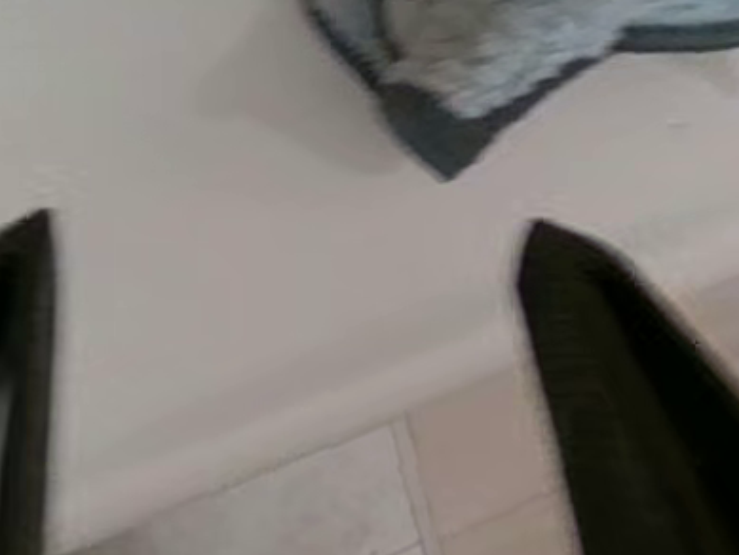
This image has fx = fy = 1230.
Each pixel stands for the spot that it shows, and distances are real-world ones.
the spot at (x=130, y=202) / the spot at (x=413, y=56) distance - 7.6 cm
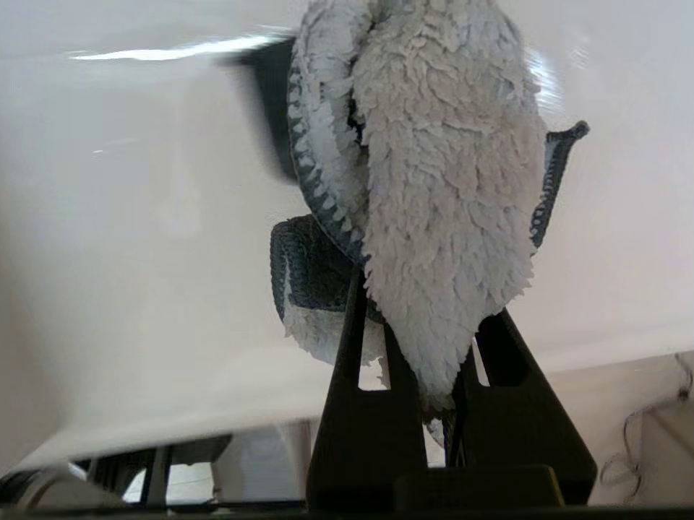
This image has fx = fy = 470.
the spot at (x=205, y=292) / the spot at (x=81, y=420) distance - 10.4 cm
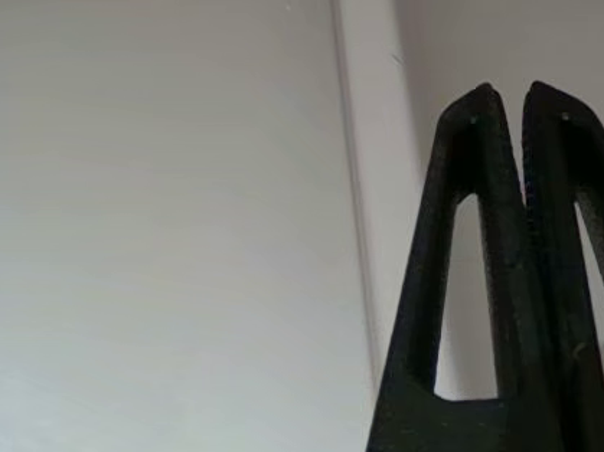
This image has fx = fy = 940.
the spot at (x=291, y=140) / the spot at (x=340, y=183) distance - 2.5 cm
